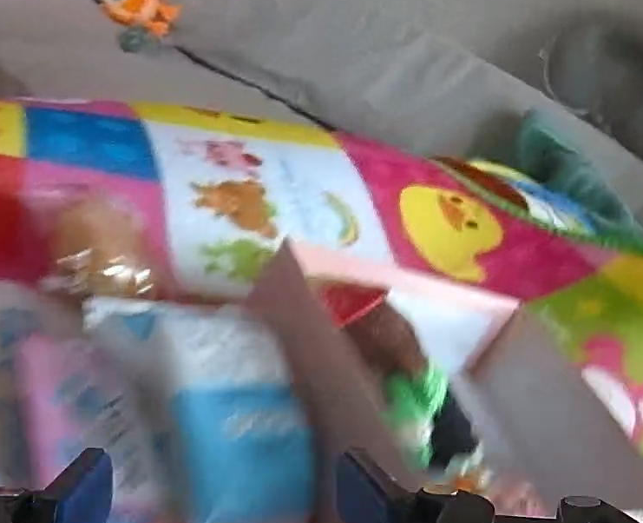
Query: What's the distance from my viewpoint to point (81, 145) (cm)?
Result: Looks like 42.6 centimetres.
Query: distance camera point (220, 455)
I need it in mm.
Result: That's 219 millimetres.
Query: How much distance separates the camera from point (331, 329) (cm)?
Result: It's about 28.3 centimetres away.
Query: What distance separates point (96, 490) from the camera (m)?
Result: Depth: 0.111 metres.
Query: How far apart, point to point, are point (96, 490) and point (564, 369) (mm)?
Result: 345 millimetres or so.
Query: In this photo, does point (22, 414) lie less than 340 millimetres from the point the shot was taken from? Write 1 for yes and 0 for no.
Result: 1
